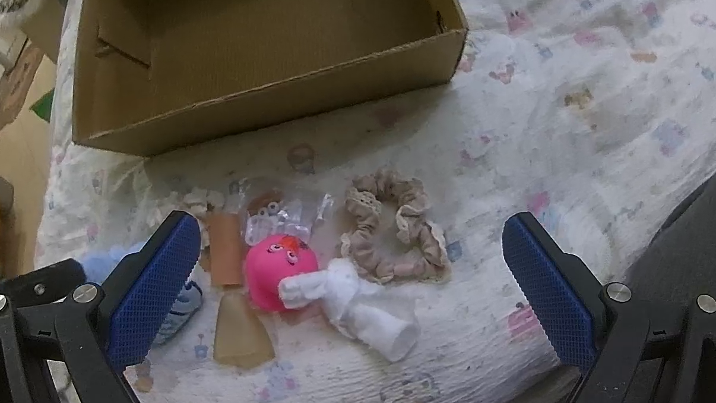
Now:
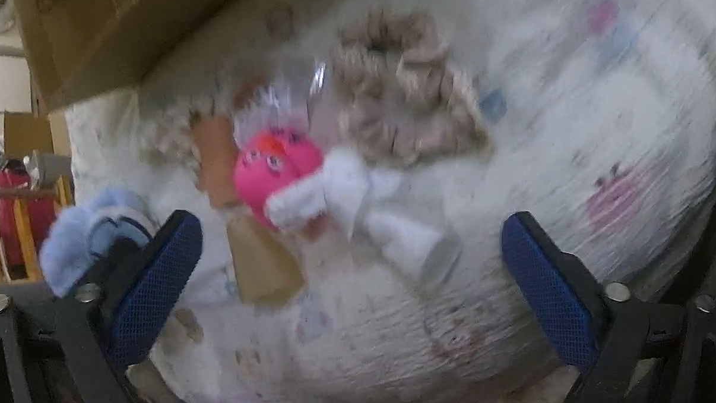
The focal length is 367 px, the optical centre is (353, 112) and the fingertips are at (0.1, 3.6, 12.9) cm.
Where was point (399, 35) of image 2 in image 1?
[398, 194]
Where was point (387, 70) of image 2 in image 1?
[382, 215]
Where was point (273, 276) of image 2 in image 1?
[251, 344]
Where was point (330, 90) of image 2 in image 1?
[334, 220]
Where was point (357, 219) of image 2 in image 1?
[348, 306]
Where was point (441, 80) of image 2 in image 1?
[422, 228]
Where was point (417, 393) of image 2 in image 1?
out of view
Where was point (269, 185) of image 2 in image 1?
[285, 270]
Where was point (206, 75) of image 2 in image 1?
[224, 177]
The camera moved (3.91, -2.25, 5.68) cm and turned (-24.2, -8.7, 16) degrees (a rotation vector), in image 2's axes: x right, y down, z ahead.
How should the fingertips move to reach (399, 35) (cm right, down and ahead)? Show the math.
Same point in image 1: (398, 194)
Lens distortion: small
Without the rotation = (398, 194) rotated by (24.2, 8.7, -16) degrees = (456, 14)
Parallax in x = 456 - 399 = 57 px
Pixels from centre = 456 - 353 = 103 px
Depth = (focal length * move right - pixels from centre * move ahead) / parallax = (367 * 3.91 - 103 * 5.68) / 57 = (1434.97 - 585.04) / 57 = 849.93 / 57 = 14.9 cm
Right of the camera = (x - centre x) * depth / focal length = (399 - 353) * 14.9 / 367 = 1.9 cm
Down from the camera = (y - centre y) * depth / focal length = (35 - 112) * 14.9 / 367 = -3.1 cm
Offset = (right, down, depth) - fingertips = (1.9, -3.1, 14.9) - (0.1, 3.6, 12.9) = (1.8, -6.7, 2.0) cm
Is that point where the fingertips would close? no
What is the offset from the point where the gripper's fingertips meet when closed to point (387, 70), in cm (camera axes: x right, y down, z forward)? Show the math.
Same point in image 1: (382, 215)
Lens distortion: small
Without the rotation = (382, 215) rotated by (24.2, 8.7, -16) degrees = (444, 39)
Parallax in x = 444 - 387 = 57 px
Pixels from centre = 444 - 353 = 91 px
Depth = (focal length * move right - pixels from centre * move ahead) / parallax = (367 * 3.91 - 91 * 5.68) / 57 = (1434.97 - 516.88) / 57 = 918.09 / 57 = 16.1 cm
Right of the camera = (x - centre x) * depth / focal length = (387 - 353) * 16.1 / 367 = 1.5 cm
Down from the camera = (y - centre y) * depth / focal length = (70 - 112) * 16.1 / 367 = -1.8 cm
Offset = (right, down, depth) - fingertips = (1.5, -1.8, 16.1) - (0.1, 3.6, 12.9) = (1.4, -5.4, 3.2) cm
Is that point where the fingertips would close? no
